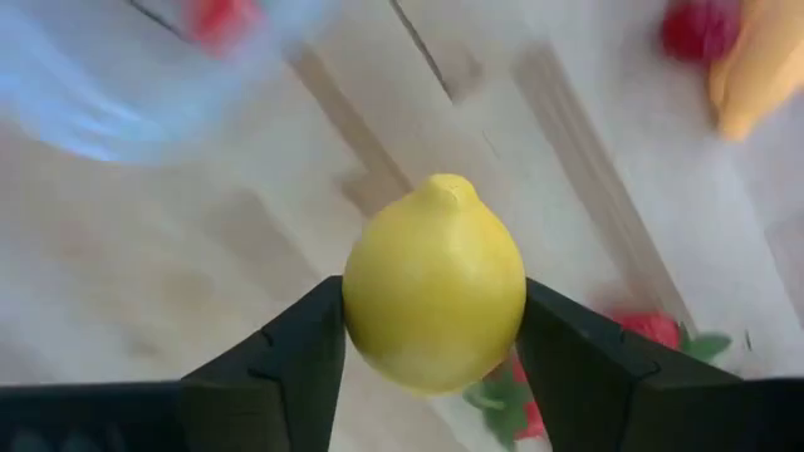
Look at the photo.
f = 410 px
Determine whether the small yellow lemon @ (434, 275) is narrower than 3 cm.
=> No
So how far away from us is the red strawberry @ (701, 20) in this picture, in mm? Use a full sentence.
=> In this image, the depth of the red strawberry @ (701, 20) is roughly 150 mm.
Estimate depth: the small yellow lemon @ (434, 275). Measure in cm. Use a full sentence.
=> In camera coordinates, the small yellow lemon @ (434, 275) has a depth of 9 cm.
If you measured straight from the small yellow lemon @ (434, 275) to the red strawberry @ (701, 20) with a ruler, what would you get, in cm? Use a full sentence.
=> The small yellow lemon @ (434, 275) and the red strawberry @ (701, 20) are 15 cm apart.
